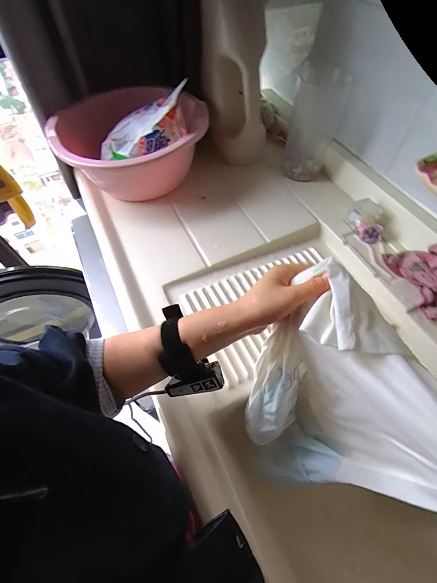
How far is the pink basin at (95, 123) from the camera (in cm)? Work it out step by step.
Opposite edges: (44, 130), (207, 130)
Physical size ≈ 38.8 cm
Apparent size = 207 - 44 = 163 px
Focal length ≈ 280 px
Depth = focal length · physical size / apparent size = 280 · 38.8 / 163 = 66.7 cm
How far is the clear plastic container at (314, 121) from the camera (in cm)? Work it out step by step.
Opposite edges: (328, 65), (304, 181)
Physical size ≈ 26.4 cm
Apparent size = √((328 - 304)² + (181 - 65)²) = 118 px
Depth = focal length · physical size / apparent size = 280 · 26.4 / 118 = 62.6 cm
